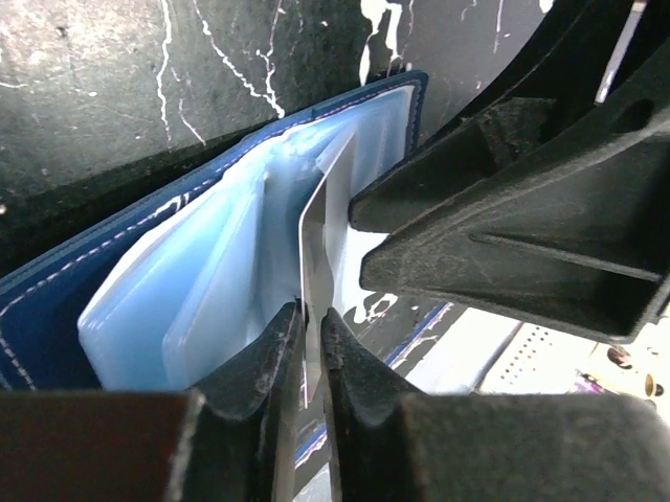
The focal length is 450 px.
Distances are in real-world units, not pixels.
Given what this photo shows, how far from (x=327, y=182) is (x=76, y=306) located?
0.079m

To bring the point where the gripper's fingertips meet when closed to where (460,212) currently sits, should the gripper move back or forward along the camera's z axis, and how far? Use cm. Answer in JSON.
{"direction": "back", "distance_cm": 2.6}

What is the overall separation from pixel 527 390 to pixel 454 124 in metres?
0.704

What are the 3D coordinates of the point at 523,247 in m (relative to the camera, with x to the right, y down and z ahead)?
(0.052, -0.001, 0.126)

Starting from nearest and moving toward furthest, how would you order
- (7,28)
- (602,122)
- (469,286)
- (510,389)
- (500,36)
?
(7,28) → (602,122) → (469,286) → (500,36) → (510,389)

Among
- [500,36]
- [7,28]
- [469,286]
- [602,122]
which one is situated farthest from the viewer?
[500,36]

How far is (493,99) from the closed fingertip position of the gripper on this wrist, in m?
0.094

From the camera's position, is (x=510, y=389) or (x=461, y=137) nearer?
(x=461, y=137)

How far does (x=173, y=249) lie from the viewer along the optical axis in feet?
0.366

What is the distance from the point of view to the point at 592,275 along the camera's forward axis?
0.438 ft

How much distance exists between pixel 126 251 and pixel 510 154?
127mm

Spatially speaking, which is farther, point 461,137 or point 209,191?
point 461,137

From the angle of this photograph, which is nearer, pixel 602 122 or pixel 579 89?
pixel 602 122

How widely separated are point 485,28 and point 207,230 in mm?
153

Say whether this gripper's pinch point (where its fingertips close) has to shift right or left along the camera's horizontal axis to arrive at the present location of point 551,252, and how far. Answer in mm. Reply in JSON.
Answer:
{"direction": "right", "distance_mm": 67}

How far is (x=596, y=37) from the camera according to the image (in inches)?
5.56

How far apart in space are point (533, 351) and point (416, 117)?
2.330ft

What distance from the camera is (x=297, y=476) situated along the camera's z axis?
291 mm

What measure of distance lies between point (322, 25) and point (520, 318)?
3.99 inches

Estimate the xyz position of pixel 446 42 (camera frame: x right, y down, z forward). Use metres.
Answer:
(0.043, -0.081, 0.177)

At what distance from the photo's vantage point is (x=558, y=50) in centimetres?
14.4

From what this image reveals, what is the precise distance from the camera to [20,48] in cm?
7.4

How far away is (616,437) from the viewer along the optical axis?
3.2cm

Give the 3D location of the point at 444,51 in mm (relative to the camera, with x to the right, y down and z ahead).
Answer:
(43, -78, 179)

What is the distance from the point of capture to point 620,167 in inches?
4.53

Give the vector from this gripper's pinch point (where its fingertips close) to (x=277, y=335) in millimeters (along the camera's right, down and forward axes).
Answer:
(-5, 1, -39)

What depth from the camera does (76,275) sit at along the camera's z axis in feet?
0.320
